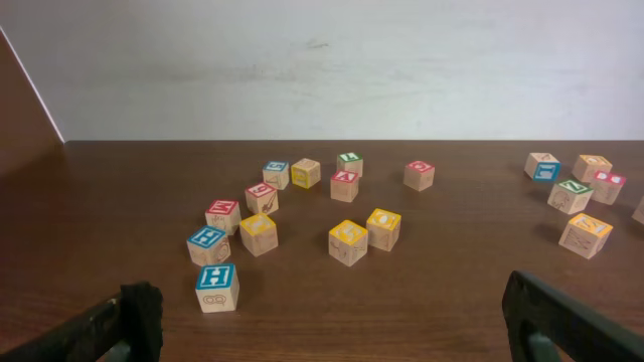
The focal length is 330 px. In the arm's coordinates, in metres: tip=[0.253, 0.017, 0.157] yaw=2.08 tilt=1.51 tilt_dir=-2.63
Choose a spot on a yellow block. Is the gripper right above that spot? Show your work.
Yellow block: at (258, 222)
Going straight down, the gripper lands: below the image
Error right in the image ~ -0.072 m
Error up in the image ~ 0.220 m
Image right, in the arm's axes = (cos(yaw), sin(yaw)) = (cos(2.08), sin(2.08)) = (-0.487, 0.873)
Image up, in the arm's axes = (-sin(yaw), cos(yaw)) = (-0.873, -0.487)
Move = error right * image right + error up * image up = -0.072 * (-0.487, 0.873) + 0.220 * (-0.873, -0.487) = (-0.157, -0.170) m
Goal = tip + move = (0.253, 0.017) + (-0.157, -0.170) = (0.096, -0.153) m
Distance to move = sqrt((-0.157)**2 + (-0.170)**2) = 0.231 m
Lined up (within 0.02 m)? 0.231 >= 0.02, so no
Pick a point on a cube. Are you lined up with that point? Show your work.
Cube: at (217, 282)
Going straight down, the gripper lands: below the image
Error right in the image ~ -0.092 m
Error up in the image ~ 0.135 m
Image right, in the arm's axes = (cos(yaw), sin(yaw)) = (cos(2.08), sin(2.08)) = (-0.487, 0.873)
Image up, in the arm's axes = (-sin(yaw), cos(yaw)) = (-0.873, -0.487)
Move = error right * image right + error up * image up = -0.092 * (-0.487, 0.873) + 0.135 * (-0.873, -0.487) = (-0.073, -0.146) m
Goal = tip + move = (0.253, 0.017) + (-0.073, -0.146) = (0.180, -0.129) m
Distance to move = sqrt((-0.073)**2 + (-0.146)**2) = 0.163 m
Lined up (within 0.02 m)? 0.163 >= 0.02, so no
